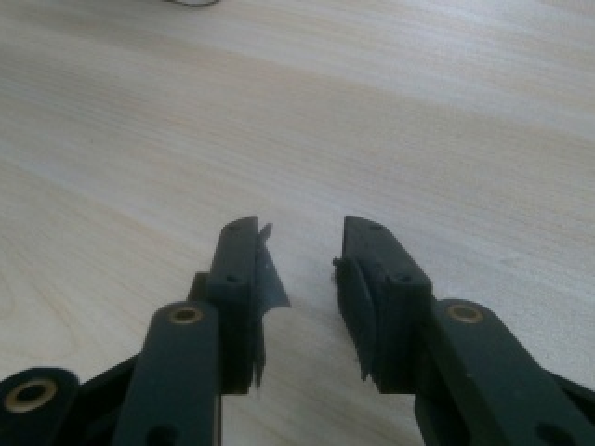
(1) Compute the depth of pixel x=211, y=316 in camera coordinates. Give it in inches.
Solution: 2.6 inches
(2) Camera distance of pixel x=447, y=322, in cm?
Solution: 6.9 centimetres
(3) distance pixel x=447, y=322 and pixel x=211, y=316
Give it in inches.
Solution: 1.5 inches
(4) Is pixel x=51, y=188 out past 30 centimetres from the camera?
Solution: no
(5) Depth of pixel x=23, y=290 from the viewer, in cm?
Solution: 13.7 centimetres
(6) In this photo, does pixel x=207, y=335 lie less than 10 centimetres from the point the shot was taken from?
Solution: yes
